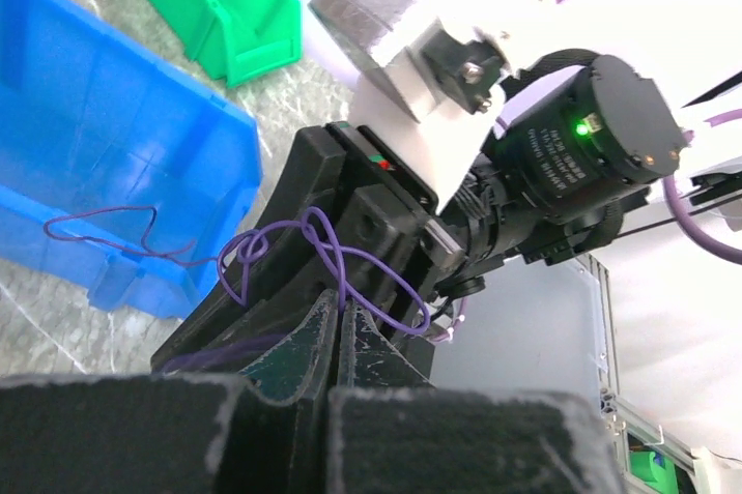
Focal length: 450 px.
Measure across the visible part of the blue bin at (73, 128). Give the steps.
Physical size ≈ 17.2 cm
Opposite edges: (11, 259), (122, 35)
Size in the image = sqrt((122 - 11)^2 + (259 - 35)^2) = 250 px
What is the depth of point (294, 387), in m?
0.074
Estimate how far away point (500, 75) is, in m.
0.147
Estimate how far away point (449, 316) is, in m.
0.572
